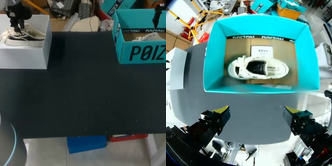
### Let me know the depth of the spot at pixel (x=302, y=120). Round it.
6 centimeters

### Say the depth of the spot at pixel (x=263, y=49). Round it.
34 centimeters

### Is the spot at pixel (x=217, y=120) set back farther from the camera than the spot at pixel (x=297, y=100)?
No

### Determine the distance from the spot at pixel (x=302, y=120) to the spot at pixel (x=264, y=136). Round it.
41 centimeters

